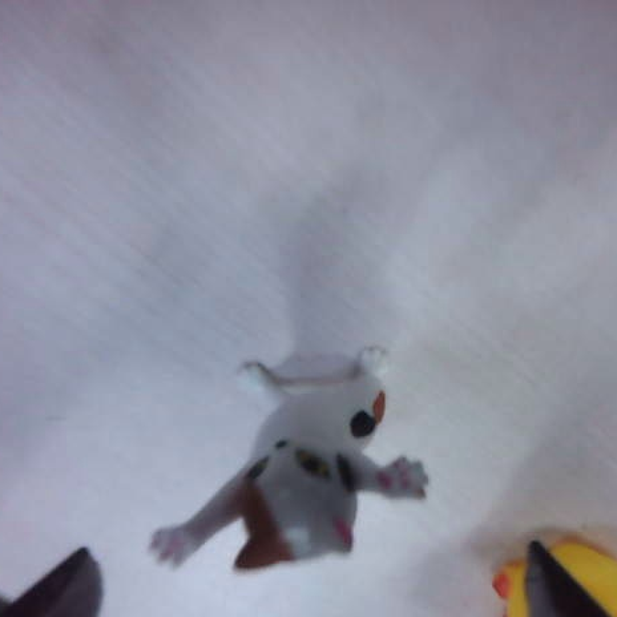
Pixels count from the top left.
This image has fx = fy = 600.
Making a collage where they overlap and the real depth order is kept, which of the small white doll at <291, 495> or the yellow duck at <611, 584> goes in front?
the small white doll
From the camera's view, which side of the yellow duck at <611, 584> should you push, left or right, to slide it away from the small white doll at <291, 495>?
left
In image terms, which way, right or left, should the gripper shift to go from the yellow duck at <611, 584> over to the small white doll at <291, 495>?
left
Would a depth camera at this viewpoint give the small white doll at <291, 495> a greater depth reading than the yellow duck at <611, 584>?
no
